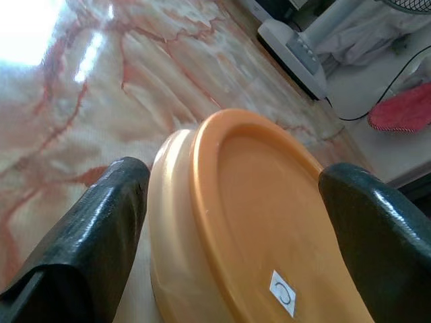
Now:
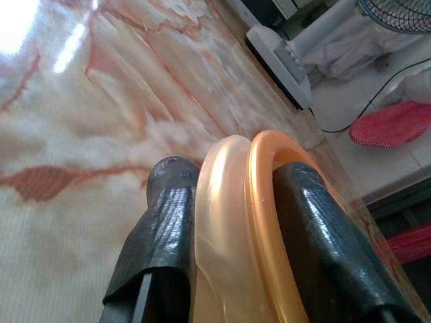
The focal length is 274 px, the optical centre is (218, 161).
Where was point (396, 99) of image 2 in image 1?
[416, 82]
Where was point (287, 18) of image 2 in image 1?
[298, 8]
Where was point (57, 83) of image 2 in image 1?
[102, 98]
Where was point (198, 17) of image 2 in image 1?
[210, 21]
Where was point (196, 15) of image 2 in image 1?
[208, 18]
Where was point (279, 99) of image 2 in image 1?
[293, 92]
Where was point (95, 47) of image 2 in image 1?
[127, 64]
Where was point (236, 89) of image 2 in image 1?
[251, 87]
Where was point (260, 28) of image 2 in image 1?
[271, 23]
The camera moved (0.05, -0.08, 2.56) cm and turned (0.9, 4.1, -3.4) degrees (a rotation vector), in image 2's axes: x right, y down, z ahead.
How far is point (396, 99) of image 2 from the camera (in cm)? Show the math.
Same point in image 1: (416, 82)
Lens distortion: small
Corrected for the turn = (416, 82) rotated by (-0.9, -4.1, 3.4) degrees = (391, 101)
Shift in x = 391 - 396 = -5 px, too small to triangulate
Estimated depth ≈ 82.2 cm
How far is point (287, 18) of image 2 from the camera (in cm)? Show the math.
Same point in image 1: (298, 8)
Lens distortion: small
Corrected for the turn = (298, 8) rotated by (-0.9, -4.1, 3.4) degrees = (285, 21)
Shift in y = 21 - 18 = 3 px, too small to triangulate
Estimated depth ≈ 103.2 cm
